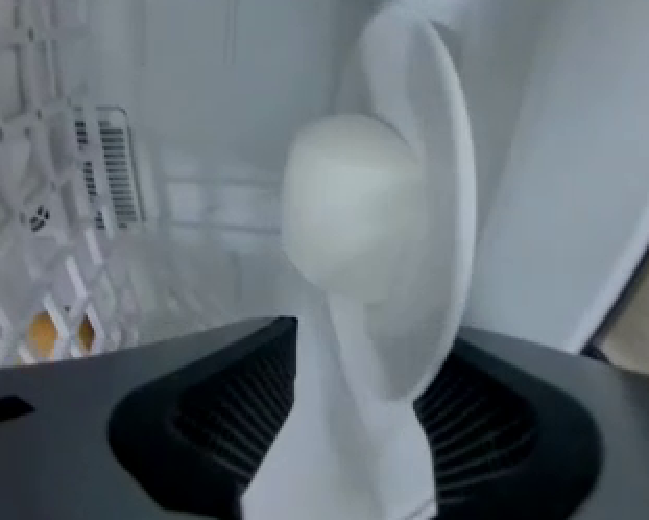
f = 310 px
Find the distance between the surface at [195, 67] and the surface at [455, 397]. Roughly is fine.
~0.24 metres
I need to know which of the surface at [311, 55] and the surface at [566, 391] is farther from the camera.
the surface at [311, 55]
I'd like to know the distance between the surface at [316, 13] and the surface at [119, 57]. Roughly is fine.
~0.14 metres
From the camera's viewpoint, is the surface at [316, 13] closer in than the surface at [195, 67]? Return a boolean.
true
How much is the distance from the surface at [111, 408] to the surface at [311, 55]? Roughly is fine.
~0.19 metres
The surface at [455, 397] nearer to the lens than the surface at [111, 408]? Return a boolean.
false
